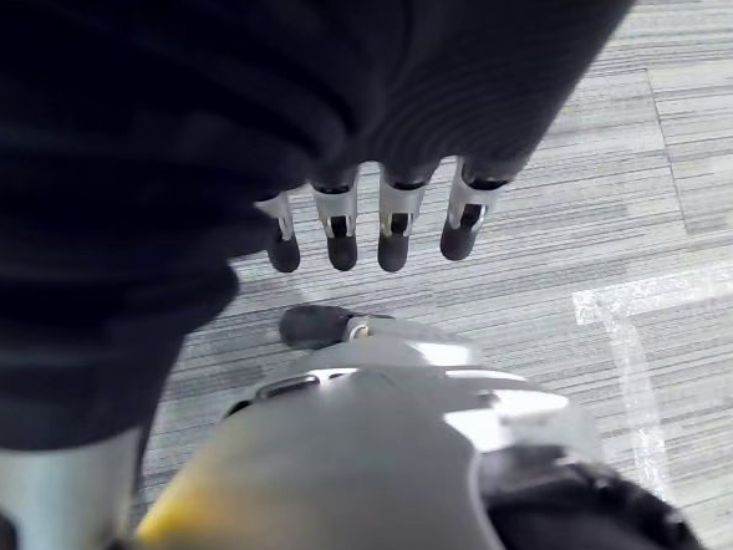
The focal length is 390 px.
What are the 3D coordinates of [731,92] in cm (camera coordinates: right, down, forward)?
(63.5, -31.7, 74.0)

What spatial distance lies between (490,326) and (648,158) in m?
0.394

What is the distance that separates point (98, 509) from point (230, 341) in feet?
1.594

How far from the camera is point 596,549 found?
0.230 feet

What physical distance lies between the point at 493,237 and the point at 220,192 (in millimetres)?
605

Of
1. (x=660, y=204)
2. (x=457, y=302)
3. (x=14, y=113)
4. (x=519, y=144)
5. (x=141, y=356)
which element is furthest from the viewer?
(x=660, y=204)

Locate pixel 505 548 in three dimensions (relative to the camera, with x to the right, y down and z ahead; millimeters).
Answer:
(25, 49, 69)

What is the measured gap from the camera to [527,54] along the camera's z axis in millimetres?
70

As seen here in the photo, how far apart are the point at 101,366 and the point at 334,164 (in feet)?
0.217

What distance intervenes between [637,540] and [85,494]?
109 millimetres

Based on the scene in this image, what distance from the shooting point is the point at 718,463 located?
63.1 cm

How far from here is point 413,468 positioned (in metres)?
0.093

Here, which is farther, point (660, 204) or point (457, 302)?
point (660, 204)

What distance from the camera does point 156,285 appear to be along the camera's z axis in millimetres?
64

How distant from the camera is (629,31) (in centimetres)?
72.4

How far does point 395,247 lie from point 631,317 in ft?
2.018

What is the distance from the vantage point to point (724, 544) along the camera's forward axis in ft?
2.014

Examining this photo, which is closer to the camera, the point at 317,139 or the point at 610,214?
the point at 317,139

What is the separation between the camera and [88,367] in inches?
2.28

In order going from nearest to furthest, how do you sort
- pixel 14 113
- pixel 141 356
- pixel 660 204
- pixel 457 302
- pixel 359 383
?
1. pixel 14 113
2. pixel 141 356
3. pixel 359 383
4. pixel 457 302
5. pixel 660 204

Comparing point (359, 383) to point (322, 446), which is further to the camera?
point (359, 383)

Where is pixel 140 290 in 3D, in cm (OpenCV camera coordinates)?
(-3.7, 0.3, 6.2)

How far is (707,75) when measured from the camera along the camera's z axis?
0.738 metres
